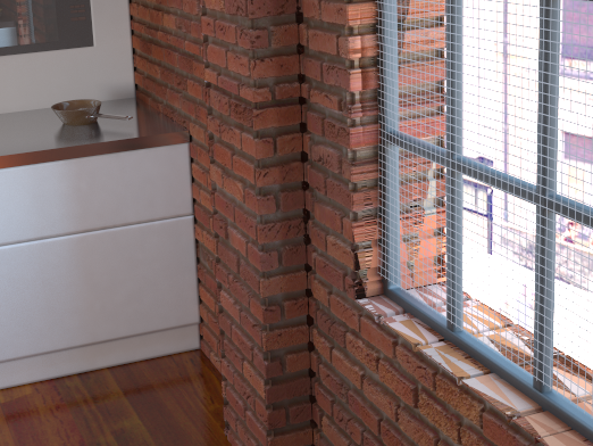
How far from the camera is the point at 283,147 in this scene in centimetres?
266

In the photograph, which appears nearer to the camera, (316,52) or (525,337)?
(525,337)

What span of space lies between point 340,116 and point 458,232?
1.44 feet

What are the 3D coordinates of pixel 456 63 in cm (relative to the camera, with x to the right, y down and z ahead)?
(32, -33, 206)

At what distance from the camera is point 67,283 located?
3.57 metres

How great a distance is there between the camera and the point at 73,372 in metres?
3.70

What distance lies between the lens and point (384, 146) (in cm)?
244

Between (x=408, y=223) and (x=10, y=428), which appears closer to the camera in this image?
(x=408, y=223)

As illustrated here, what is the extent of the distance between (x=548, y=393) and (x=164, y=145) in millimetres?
1897

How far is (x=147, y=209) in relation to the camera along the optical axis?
362cm

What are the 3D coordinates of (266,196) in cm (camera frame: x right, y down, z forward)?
(-8, -7, 269)

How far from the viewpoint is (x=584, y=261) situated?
258 inches

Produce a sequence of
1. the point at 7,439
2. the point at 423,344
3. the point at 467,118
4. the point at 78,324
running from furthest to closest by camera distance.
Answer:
the point at 467,118 > the point at 78,324 > the point at 7,439 > the point at 423,344

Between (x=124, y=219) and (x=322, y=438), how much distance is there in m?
1.14

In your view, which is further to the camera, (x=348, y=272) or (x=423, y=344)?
(x=348, y=272)

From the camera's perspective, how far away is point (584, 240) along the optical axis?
6518mm

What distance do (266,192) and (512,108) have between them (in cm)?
438

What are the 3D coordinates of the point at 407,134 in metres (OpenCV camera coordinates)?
(0.26, -0.21, 2.39)

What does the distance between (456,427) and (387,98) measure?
2.42 ft

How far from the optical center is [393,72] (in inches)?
90.3

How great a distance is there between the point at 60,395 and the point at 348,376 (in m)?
1.33

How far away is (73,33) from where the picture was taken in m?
4.03

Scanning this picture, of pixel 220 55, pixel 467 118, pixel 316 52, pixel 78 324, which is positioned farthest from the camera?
pixel 467 118
